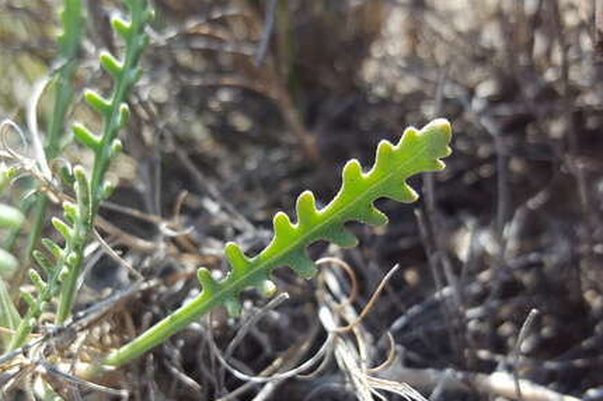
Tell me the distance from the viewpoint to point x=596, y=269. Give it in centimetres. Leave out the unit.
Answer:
19.7
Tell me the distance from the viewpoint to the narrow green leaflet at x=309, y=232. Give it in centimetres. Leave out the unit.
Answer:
15.5
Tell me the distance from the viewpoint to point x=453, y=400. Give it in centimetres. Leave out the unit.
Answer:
18.3
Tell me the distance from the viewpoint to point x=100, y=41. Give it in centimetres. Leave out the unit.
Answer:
20.3
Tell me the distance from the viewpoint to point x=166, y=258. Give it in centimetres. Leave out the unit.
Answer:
18.8
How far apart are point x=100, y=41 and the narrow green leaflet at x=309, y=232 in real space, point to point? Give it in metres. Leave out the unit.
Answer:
0.067
